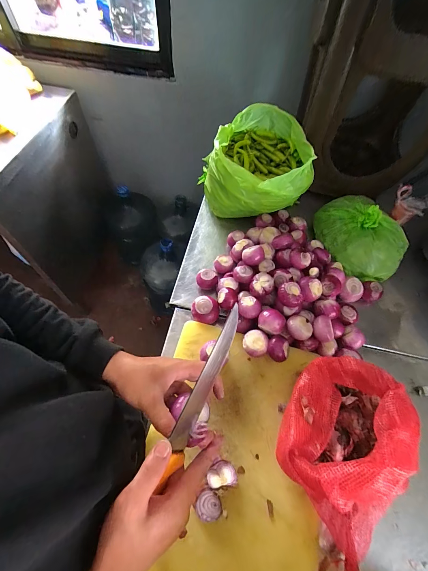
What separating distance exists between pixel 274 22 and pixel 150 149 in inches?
33.88

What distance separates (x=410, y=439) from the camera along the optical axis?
35.9 centimetres

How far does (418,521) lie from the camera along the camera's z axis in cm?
43.7

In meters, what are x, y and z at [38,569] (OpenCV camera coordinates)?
(-0.130, 0.210, 0.195)

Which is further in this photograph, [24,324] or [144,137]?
[144,137]

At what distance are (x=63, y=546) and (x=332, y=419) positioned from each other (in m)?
0.400

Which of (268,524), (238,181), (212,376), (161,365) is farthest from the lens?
(238,181)

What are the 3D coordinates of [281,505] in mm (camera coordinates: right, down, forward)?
(107, 348, 417)

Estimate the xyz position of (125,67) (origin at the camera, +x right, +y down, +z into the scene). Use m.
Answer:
(-0.309, -0.762, 0.923)

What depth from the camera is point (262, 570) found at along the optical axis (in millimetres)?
374

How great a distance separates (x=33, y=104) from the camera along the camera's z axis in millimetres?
941

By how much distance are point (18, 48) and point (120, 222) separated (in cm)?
66.3

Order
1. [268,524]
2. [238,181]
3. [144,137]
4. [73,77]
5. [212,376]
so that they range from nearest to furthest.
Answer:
1. [212,376]
2. [268,524]
3. [238,181]
4. [73,77]
5. [144,137]

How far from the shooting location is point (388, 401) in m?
0.397

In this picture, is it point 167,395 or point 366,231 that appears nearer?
point 167,395

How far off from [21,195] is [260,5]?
0.832m

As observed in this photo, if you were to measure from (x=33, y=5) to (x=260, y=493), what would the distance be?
2.107 metres

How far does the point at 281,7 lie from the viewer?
0.669 metres

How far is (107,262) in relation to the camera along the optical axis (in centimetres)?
133.4

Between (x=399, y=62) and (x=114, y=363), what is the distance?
90.4 centimetres

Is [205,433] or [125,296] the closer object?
[205,433]

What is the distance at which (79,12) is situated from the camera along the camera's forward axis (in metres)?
1.303

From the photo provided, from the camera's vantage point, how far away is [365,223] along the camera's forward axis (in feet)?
2.046
